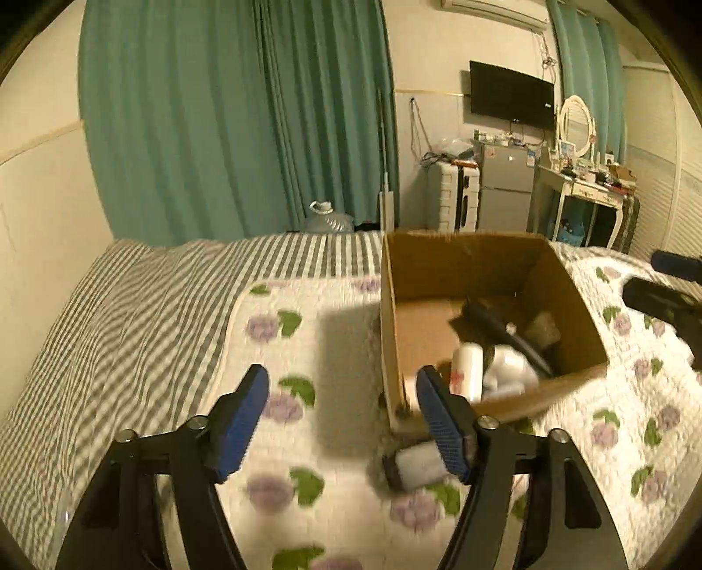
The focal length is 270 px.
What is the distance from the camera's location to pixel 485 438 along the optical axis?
0.066 metres

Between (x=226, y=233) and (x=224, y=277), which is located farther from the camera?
(x=226, y=233)

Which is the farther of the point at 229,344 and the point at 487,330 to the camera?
the point at 229,344

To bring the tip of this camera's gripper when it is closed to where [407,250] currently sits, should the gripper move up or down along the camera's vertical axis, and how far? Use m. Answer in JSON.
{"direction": "up", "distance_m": 0.090}

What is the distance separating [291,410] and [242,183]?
1.522 m

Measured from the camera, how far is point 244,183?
1.445 meters

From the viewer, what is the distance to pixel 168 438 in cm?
6.7

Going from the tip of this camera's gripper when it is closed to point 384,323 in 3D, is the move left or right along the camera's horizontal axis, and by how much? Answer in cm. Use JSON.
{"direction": "right", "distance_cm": 4.1}

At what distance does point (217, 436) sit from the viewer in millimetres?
69

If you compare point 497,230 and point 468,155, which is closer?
point 468,155

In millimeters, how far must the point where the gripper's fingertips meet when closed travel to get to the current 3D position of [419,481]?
144

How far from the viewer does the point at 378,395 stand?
10.74 inches

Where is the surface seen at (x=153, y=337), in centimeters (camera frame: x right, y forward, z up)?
(-27.3, 32.3, -5.5)

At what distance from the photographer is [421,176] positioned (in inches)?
72.54

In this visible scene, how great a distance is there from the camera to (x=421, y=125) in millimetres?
1601

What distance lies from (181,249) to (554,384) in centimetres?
71.1

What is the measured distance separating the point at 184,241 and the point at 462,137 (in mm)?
1926

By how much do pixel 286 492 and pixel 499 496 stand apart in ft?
0.676

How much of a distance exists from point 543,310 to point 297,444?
330 mm

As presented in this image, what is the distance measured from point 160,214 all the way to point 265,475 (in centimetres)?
106.8

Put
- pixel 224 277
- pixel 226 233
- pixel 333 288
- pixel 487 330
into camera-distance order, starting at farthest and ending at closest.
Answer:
1. pixel 226 233
2. pixel 224 277
3. pixel 333 288
4. pixel 487 330

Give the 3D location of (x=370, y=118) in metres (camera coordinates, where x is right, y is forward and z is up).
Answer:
(0.221, 1.689, 1.361)

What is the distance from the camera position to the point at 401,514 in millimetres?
176

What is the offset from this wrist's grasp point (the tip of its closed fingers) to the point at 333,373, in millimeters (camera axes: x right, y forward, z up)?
(-8, 162, -47)

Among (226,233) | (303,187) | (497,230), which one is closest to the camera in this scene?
(226,233)

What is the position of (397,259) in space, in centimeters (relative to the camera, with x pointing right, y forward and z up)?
(6.5, 29.9, 4.6)

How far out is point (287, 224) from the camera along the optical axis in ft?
7.045
